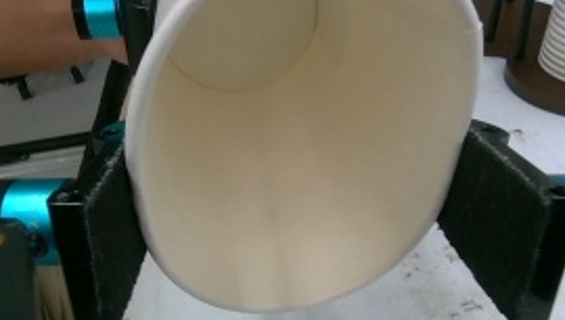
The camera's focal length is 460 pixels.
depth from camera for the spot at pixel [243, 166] About 139 millimetres
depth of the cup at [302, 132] About 149 millimetres
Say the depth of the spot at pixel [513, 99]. About 336 millimetres
